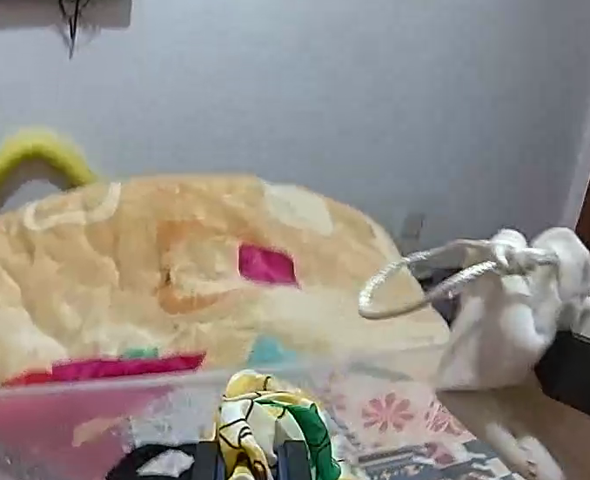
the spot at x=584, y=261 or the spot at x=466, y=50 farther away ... the spot at x=466, y=50
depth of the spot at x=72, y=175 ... 55 inches
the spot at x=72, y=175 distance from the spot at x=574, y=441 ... 58 inches
